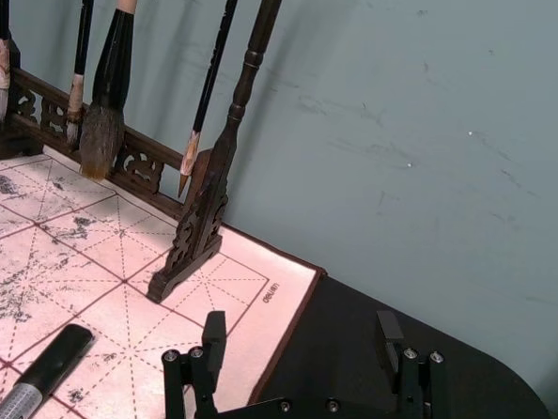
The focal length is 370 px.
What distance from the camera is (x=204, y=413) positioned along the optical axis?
118 mm

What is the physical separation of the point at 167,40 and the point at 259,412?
415 millimetres

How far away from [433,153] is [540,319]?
219mm

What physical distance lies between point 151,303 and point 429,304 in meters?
0.30

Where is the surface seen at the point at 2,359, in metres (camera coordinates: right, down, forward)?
(-0.174, 0.094, 0.234)

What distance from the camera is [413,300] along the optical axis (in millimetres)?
429

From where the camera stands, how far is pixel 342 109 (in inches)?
15.16

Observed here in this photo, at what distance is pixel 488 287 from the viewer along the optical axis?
401 millimetres

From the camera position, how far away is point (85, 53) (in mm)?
310

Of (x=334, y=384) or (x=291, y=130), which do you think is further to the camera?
(x=291, y=130)

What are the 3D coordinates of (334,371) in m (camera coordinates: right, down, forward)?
(0.047, 0.137, 0.312)

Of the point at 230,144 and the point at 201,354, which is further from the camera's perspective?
the point at 230,144

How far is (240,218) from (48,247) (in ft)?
0.68

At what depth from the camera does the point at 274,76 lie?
39.3cm

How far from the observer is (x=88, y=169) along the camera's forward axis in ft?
1.07

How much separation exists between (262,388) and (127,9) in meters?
0.30

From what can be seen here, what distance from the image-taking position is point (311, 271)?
429 millimetres

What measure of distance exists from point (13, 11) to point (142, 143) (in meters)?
0.31

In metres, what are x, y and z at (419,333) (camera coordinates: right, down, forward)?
(0.153, 0.136, 0.401)

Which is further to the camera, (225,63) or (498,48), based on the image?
(225,63)

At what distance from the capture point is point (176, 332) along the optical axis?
0.29 meters

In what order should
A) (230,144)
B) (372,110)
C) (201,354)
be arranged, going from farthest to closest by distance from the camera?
1. (372,110)
2. (230,144)
3. (201,354)

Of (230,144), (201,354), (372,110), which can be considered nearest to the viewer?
(201,354)
